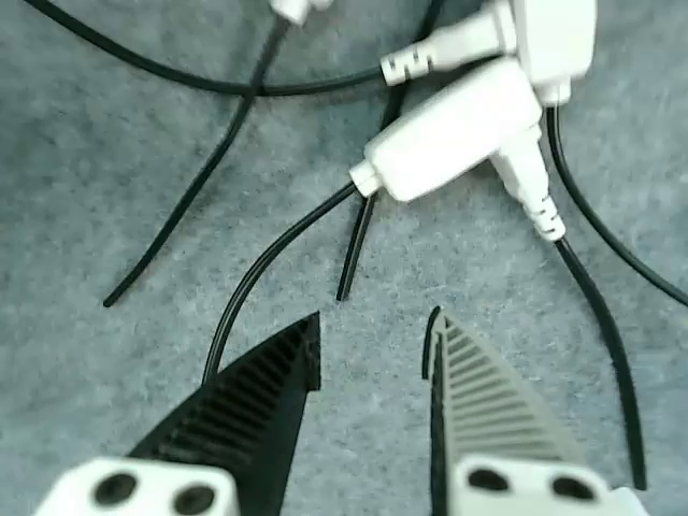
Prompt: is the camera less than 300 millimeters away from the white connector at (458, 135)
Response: yes

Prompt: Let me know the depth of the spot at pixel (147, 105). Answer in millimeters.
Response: 167 millimeters

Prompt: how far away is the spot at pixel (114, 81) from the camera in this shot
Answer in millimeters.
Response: 165 millimeters

